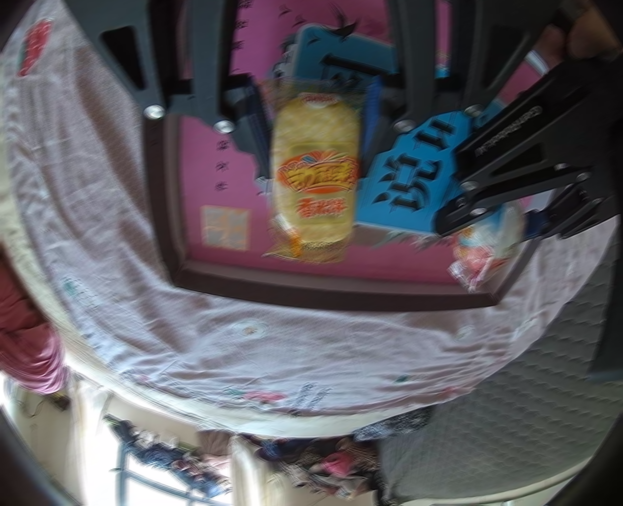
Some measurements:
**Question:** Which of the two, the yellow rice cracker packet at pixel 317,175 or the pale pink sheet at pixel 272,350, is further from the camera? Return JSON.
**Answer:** {"value": "pale pink sheet"}

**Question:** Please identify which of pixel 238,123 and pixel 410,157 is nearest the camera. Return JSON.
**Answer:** {"value": "pixel 238,123"}

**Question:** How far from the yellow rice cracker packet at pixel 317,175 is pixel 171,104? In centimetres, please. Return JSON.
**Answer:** {"value_cm": 6.4}

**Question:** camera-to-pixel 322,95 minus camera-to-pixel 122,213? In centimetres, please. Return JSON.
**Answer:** {"value_cm": -5.8}

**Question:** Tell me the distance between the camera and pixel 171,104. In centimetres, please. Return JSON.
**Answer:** {"value_cm": 6.3}

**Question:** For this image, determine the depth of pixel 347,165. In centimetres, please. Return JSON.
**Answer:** {"value_cm": 9.5}

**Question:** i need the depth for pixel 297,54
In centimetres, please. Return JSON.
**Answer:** {"value_cm": 9.5}

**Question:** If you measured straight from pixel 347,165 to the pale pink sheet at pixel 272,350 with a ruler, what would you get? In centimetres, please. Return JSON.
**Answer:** {"value_cm": 21.7}

